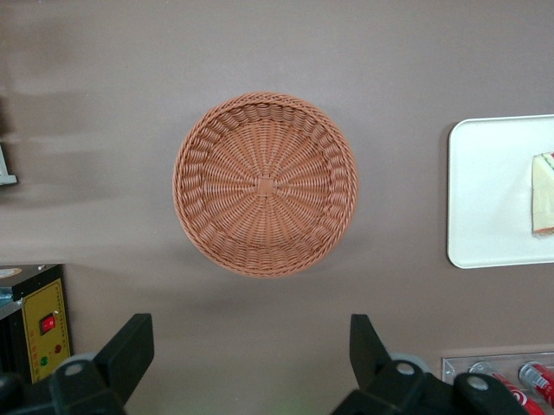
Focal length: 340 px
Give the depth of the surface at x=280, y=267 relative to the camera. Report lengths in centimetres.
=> 56.1
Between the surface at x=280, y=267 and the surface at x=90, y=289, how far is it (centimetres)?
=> 35.2
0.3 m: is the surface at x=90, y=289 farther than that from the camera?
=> Yep
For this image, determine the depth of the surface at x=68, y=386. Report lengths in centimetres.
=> 9.7
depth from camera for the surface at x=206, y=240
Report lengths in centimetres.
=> 55.7
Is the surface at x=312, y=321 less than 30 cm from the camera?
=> Nope
